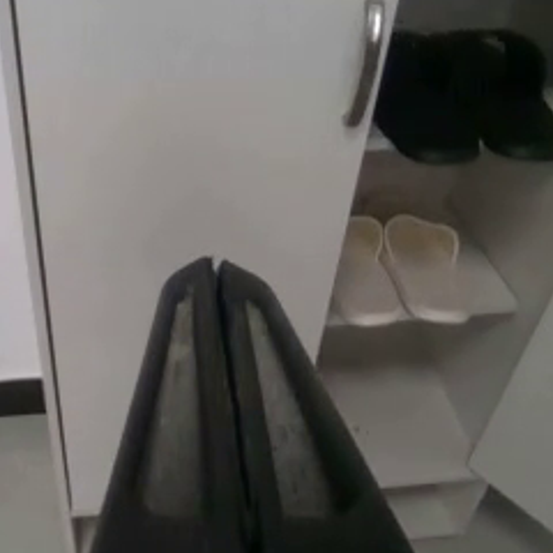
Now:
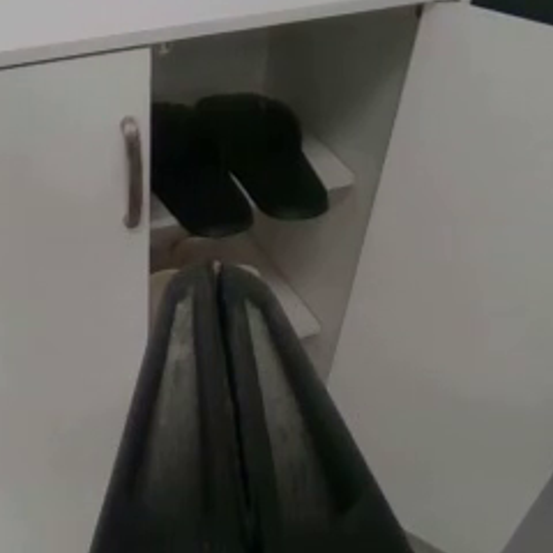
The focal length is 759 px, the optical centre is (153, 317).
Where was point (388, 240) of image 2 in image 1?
out of view
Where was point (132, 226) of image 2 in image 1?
[351, 126]
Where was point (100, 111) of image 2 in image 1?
out of view
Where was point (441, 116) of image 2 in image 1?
out of view
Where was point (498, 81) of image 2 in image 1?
out of view
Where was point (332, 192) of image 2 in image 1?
out of view
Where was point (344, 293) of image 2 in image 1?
out of view
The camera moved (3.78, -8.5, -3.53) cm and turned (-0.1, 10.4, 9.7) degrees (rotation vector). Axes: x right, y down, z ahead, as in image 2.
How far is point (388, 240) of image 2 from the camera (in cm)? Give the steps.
Match in image 1: out of view, so can't triangulate
Depth ≈ 78.1 cm
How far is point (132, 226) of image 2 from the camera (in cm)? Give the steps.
Match in image 1: (351, 126)
Lens distortion: small
Without the rotation = (351, 126) rotated by (0.1, -10.4, -9.7) degrees = (176, 111)
Shift in y = 111 - 226 = -115 px
Pixels from centre = 111 - 317 = -206 px
Depth = (focal length · move down - pixels from centre · move ahead) / shift = (759 · (-8.5) - (-206) · (-3.53)) / (-115) = (-6451.5 - 727.18) / (-115) = -7178.68 / (-115) = 62.4 cm
